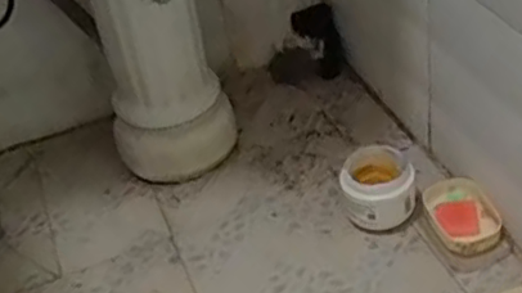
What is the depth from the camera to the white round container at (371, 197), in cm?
100.2
